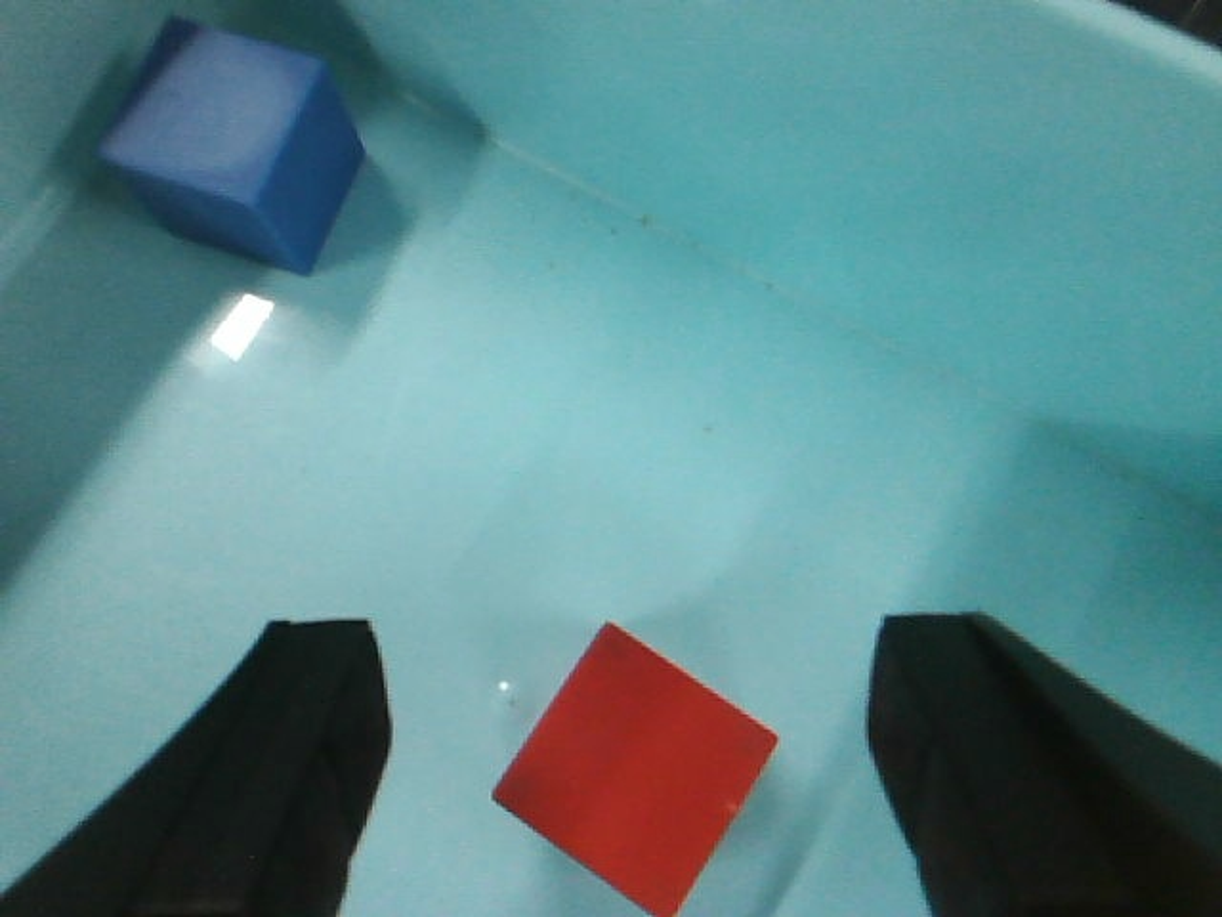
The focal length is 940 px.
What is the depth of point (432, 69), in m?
0.218
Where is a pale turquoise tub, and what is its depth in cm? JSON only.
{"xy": [739, 333], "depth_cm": 22.3}
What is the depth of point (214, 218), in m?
0.205
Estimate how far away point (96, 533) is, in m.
0.208
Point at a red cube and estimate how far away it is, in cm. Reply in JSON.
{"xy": [634, 772], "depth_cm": 16.1}
